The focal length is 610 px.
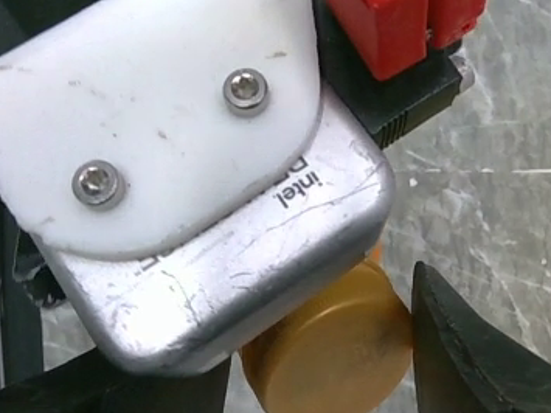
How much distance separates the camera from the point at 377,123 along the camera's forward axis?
0.258 feet

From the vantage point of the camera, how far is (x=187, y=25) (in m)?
0.076

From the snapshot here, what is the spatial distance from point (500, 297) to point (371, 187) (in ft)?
1.347

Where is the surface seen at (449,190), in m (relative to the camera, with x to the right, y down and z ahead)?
(0.126, -0.012, 0.432)

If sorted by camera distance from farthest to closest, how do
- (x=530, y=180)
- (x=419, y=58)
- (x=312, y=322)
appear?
(x=530, y=180) → (x=312, y=322) → (x=419, y=58)

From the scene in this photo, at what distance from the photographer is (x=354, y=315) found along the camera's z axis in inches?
4.99

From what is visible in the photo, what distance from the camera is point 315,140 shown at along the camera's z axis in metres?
0.076

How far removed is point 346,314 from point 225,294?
58mm

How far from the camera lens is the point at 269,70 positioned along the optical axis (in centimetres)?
7.5

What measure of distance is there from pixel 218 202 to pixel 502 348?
49 mm

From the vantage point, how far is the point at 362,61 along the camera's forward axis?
3.09 inches

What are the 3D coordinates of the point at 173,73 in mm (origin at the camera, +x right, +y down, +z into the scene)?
(-12, -16, 75)

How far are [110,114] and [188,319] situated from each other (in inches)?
1.01

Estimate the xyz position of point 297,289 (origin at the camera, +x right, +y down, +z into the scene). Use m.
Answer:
(0.003, 0.011, 0.078)

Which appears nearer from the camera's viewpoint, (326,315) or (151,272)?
(151,272)

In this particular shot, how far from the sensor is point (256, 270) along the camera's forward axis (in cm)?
7.3

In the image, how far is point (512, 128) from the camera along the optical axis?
429 millimetres

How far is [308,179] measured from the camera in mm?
75

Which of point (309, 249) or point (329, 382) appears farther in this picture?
point (329, 382)

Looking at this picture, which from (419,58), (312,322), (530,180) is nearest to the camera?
(419,58)

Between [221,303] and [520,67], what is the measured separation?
410mm

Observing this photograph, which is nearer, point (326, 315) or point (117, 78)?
point (117, 78)

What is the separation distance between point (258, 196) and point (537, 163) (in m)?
0.410
